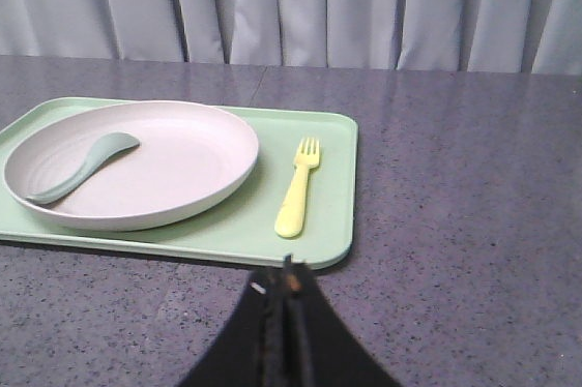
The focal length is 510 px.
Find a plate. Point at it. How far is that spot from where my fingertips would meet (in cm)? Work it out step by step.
Where the fingertips would meet: at (284, 307), depth ≈ 11.7 cm
Plate: at (197, 153), depth ≈ 52.5 cm
Forward = object depth − fingertip depth = 52.5 − 11.7 = 40.8 cm
Right of the fingertips ≈ -7.9 cm
Down from the fingertips ≈ -4.7 cm
Straight-line distance = √(forward² + right² + down²) = √(40.8² + (-7.9)² + (-4.7)²) = 41.8 cm
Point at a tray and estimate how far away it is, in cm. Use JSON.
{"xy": [234, 232], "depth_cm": 40.9}
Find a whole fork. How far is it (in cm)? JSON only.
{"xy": [289, 221], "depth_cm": 41.0}
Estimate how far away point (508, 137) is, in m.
0.561
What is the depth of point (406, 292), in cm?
35.2
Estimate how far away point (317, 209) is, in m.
0.436
